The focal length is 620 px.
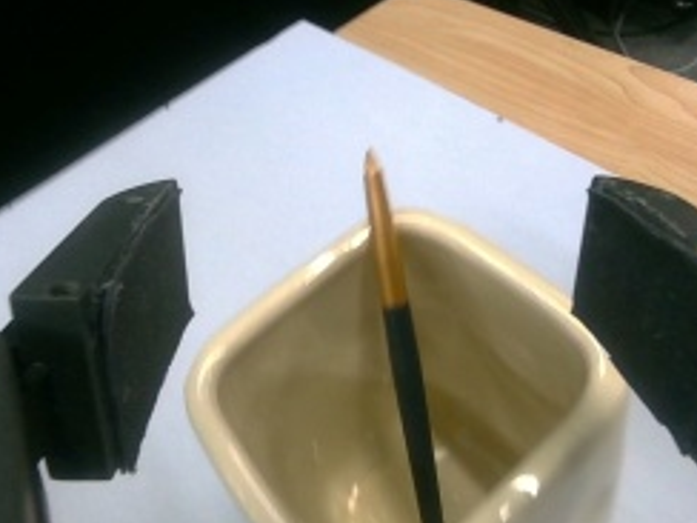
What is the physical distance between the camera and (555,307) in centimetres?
13.7

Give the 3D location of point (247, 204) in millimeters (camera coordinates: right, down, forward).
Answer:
(-58, -33, 352)

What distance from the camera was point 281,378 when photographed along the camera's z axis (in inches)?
6.80

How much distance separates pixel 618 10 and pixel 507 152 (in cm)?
130.7

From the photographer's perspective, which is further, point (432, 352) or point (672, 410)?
point (432, 352)

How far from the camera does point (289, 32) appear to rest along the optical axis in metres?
0.455

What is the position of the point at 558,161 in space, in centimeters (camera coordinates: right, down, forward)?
(10.6, -5.1, 31.3)

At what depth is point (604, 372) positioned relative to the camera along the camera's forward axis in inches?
4.95

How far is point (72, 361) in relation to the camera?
0.070 metres

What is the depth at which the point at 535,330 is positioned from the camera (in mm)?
149

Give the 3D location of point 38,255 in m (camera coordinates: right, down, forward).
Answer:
(-0.184, -0.003, 0.365)

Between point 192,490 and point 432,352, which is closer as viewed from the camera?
point 432,352

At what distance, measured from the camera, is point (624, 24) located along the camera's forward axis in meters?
1.428

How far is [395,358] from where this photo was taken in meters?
0.161

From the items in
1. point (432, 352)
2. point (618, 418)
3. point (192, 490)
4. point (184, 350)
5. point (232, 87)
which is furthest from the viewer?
point (232, 87)

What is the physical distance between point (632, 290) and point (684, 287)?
0.011 metres

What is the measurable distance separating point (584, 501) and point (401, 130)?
25.8 cm

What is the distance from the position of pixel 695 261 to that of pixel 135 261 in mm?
71

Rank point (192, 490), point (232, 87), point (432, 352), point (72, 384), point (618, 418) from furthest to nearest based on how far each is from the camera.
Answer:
point (232, 87) → point (192, 490) → point (432, 352) → point (618, 418) → point (72, 384)

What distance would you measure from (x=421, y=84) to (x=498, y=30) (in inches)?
3.52

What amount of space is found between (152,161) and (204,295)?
0.127 meters

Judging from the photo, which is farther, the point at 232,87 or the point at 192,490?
the point at 232,87

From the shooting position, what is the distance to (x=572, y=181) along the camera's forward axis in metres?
0.303
